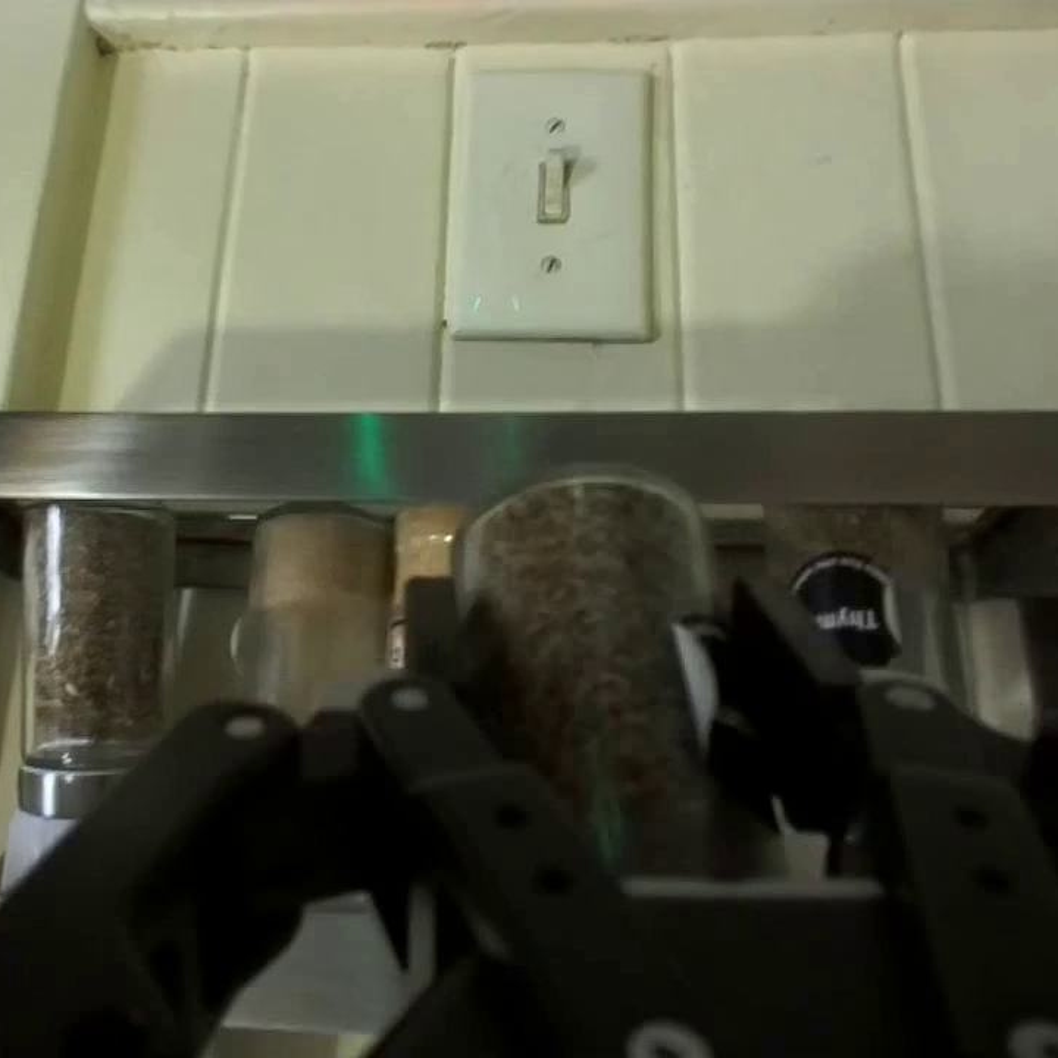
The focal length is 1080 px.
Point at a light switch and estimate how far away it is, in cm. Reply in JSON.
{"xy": [551, 252], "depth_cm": 38.8}
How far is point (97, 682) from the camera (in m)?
0.301
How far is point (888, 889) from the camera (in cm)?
9.4
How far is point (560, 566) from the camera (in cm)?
15.9
